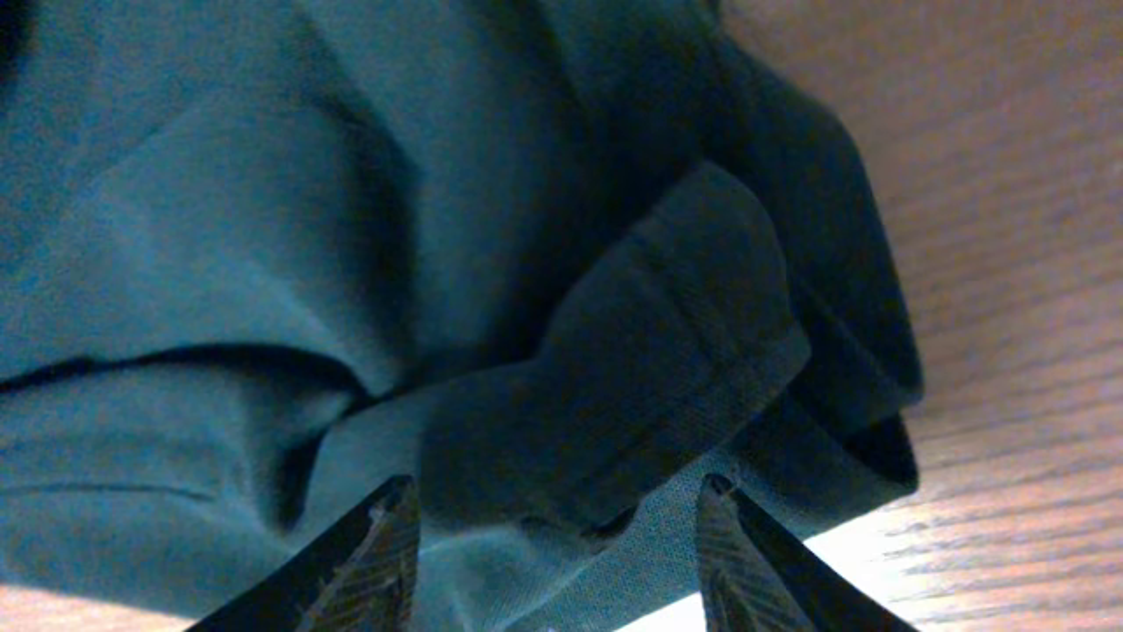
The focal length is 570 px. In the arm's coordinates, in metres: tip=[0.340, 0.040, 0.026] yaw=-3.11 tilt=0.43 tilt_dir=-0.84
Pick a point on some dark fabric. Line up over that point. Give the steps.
Dark fabric: at (453, 244)
Going straight down, the gripper lands at: (558, 518)
Offset right in the image ≈ -0.031 m
Offset up in the image ≈ 0.047 m
Image right, in the arm's axes = (cos(yaw), sin(yaw)) = (cos(-3.11), sin(-3.11)) = (-1.000, -0.032)
Image up, in the arm's axes = (-sin(yaw), cos(yaw)) = (0.032, -1.000)
Move = offset right · image right + offset up · image up = -0.031 · (-1.000, -0.032) + 0.047 · (0.032, -1.000) = (0.033, -0.046) m
New position = tip + move = (0.340, 0.040) + (0.033, -0.046) = (0.373, -0.006) m
Length of the move = √(0.033² + (-0.046)²) = 0.057 m
Lined up before the move (within 0.02 m)? 0.057 ≥ 0.02, so no
